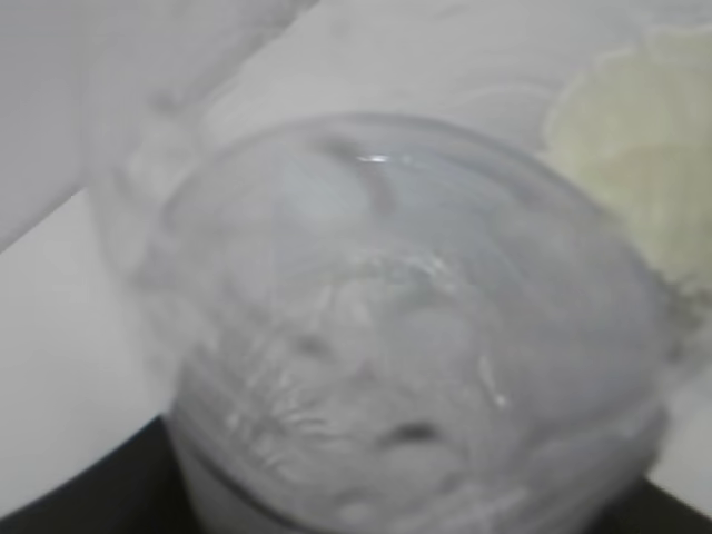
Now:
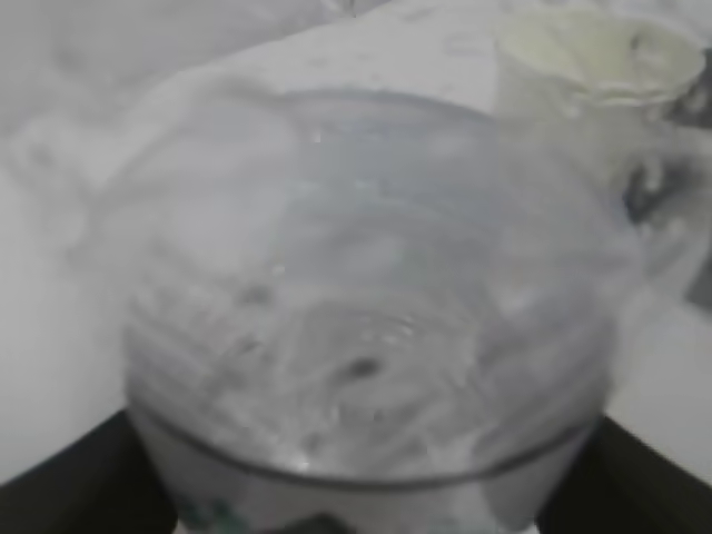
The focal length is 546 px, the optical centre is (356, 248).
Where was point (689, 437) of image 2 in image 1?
[667, 455]
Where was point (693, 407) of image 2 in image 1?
[674, 427]
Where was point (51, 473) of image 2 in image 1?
on the gripper
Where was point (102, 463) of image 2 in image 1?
on the gripper
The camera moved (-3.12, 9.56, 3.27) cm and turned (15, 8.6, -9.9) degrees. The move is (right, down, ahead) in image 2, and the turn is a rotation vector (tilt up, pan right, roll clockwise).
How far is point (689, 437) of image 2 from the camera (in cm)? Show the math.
Same point in image 1: (667, 455)
Lens distortion: small
Corrected for the turn = (667, 455) rotated by (-15, -8.6, 9.9) degrees = (550, 669)
Disparity in y = 669 - 437 = 232 px
Pixels from centre = 669 - 248 = 421 px
Depth = (focal length * move down - pixels from centre * move ahead) / disparity = (546 * 9.56 - 421 * 3.27) / 232 = (5219.76 - 1376.67) / 232 = 3843.09 / 232 = 16.6 cm
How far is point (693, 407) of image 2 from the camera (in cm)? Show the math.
Same point in image 1: (674, 427)
Lens distortion: small
Corrected for the turn = (674, 427) rotated by (-15, -8.6, 9.9) degrees = (559, 635)
Disparity in y = 635 - 407 = 228 px
Pixels from centre = 635 - 248 = 387 px
Depth = (focal length * move down - pixels from centre * move ahead) / disparity = (546 * 9.56 - 387 * 3.27) / 228 = (5219.76 - 1265.49) / 228 = 3954.27 / 228 = 17.3 cm
